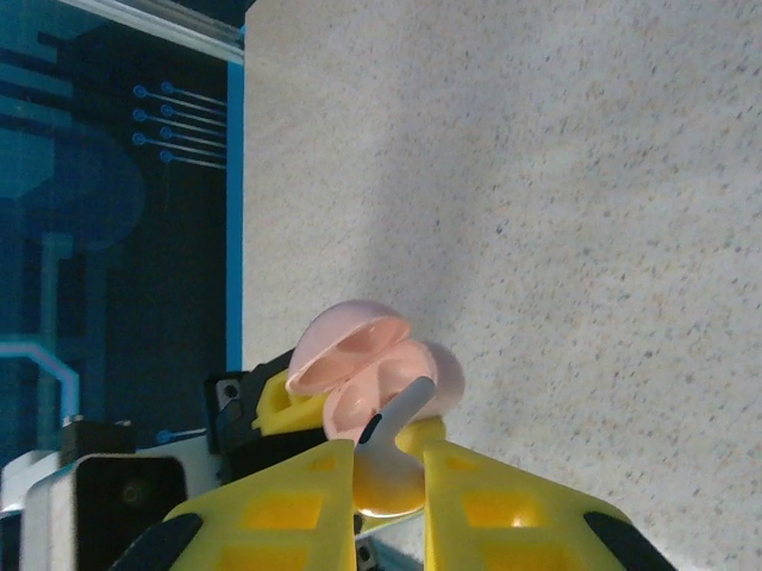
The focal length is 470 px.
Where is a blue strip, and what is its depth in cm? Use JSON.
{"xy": [233, 342], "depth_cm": 75.2}
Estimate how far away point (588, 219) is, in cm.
30.5
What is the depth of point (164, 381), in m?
0.700
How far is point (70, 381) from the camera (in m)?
0.622
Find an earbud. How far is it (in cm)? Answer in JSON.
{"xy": [387, 487], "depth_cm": 8.4}
